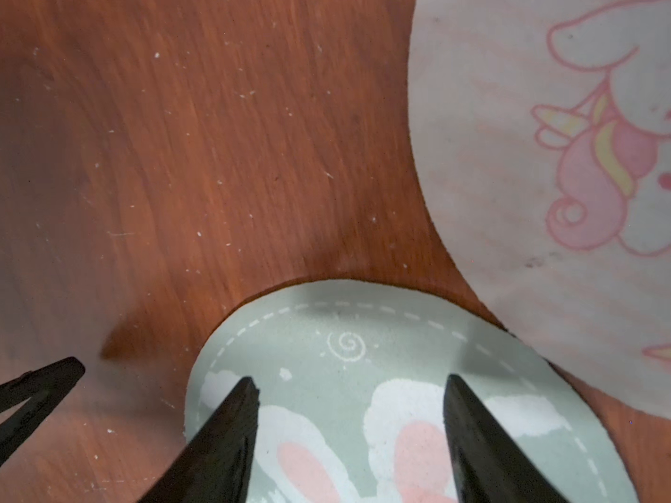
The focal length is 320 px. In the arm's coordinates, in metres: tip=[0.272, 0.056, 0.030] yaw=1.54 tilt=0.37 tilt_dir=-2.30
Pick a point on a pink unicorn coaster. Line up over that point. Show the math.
Pink unicorn coaster: pixel (650, 132)
Going straight down, the gripper lands at: (373, 352)
Error right in the image ≈ 0.068 m
Error up in the image ≈ 0.073 m
Image right, in the arm's axes = (cos(yaw), sin(yaw)) = (cos(1.54), sin(1.54)) = (0.031, 1.000)
Image up, in the arm's axes = (-sin(yaw), cos(yaw)) = (-1.000, 0.031)
Move = error right × image right + error up × image up = 0.068 × (0.031, 1.000) + 0.073 × (-1.000, 0.031) = (-0.071, 0.070) m
Goal = tip + move = (0.272, 0.056) + (-0.071, 0.070) = (0.201, 0.126) m
Length of the move = √((-0.071)² + 0.070²) = 0.100 m
Already lined up (within 0.02 m)? 0.100 ≥ 0.02, so no
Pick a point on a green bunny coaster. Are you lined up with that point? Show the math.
Green bunny coaster: pixel (345, 343)
Going straight down, the gripper lands at: (373, 352)
Error right in the image ≈ -0.011 m
Error up in the image ≈ 0.002 m
Image right, in the arm's axes = (cos(yaw), sin(yaw)) = (cos(1.54), sin(1.54)) = (0.031, 1.000)
Image up, in the arm's axes = (-sin(yaw), cos(yaw)) = (-1.000, 0.031)
Move = error right × image right + error up × image up = -0.011 × (0.031, 1.000) + 0.002 × (-1.000, 0.031) = (-0.002, -0.011) m
Goal = tip + move = (0.272, 0.056) + (-0.002, -0.011) = (0.270, 0.045) m
Length of the move = √((-0.002)² + (-0.011)²) = 0.011 m
Lined up (within 0.02 m)? 0.011 < 0.02, so yes
